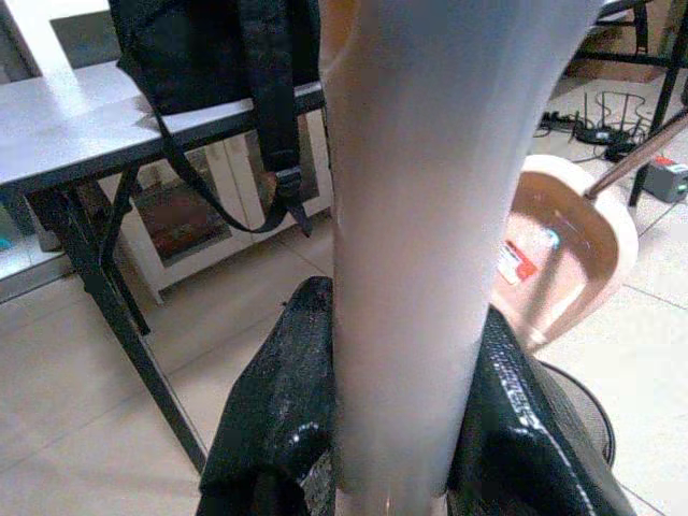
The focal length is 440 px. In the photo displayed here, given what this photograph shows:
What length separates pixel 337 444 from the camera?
0.221ft

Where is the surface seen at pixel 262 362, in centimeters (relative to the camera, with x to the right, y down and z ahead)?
(-1.3, 1.5, 6.6)

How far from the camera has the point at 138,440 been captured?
0.890 meters

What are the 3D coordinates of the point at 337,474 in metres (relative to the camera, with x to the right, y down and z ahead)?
(-0.002, 0.033, 0.067)

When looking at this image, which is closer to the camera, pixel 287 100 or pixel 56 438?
pixel 287 100

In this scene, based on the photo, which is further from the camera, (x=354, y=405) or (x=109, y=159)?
(x=109, y=159)

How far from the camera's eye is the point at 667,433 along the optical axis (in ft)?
2.585

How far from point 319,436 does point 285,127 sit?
0.442 metres

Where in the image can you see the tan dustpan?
(564,252)

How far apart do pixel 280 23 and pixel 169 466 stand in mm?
799

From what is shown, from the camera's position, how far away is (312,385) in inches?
2.38

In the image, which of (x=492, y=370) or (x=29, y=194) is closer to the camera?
(x=492, y=370)

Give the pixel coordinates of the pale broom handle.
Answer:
[431,216]

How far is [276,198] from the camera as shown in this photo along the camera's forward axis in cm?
50.6

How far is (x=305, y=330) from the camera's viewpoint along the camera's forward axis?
67 millimetres

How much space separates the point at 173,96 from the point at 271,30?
14.2 cm

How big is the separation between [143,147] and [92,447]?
2.396 ft

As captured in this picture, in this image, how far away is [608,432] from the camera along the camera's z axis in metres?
0.596

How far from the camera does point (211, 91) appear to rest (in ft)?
1.634
